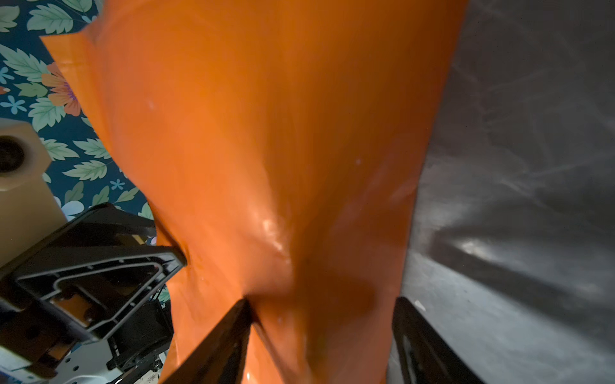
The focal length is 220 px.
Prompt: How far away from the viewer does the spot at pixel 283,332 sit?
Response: about 0.079m

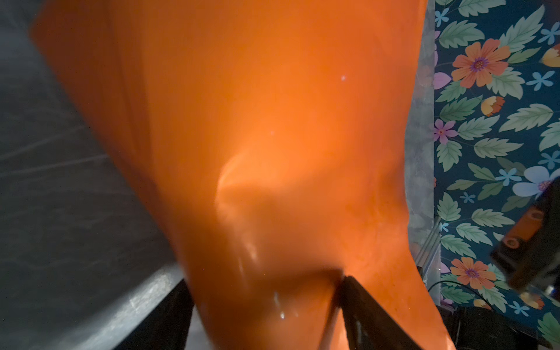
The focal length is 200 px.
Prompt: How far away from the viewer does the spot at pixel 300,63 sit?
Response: about 0.054m

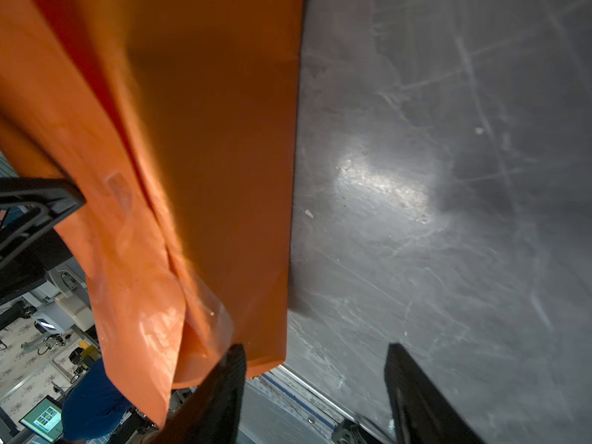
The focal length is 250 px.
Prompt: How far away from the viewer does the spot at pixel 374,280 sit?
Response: about 0.153m

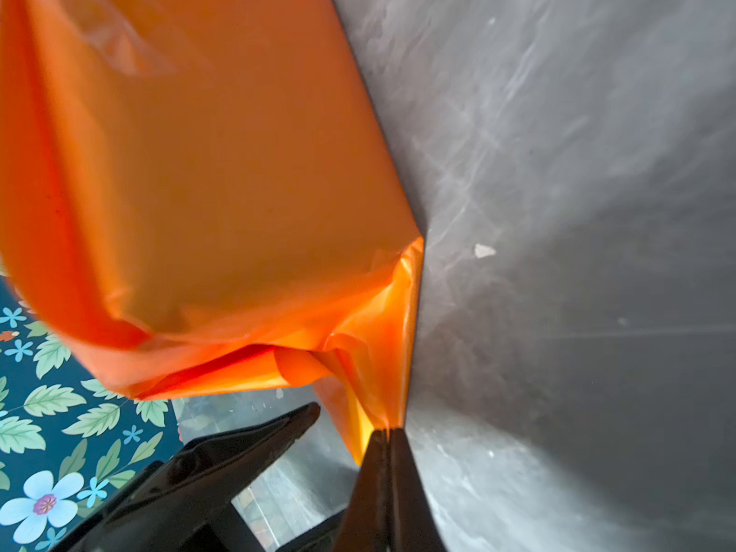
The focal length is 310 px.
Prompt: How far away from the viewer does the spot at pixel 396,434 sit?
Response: about 0.093m

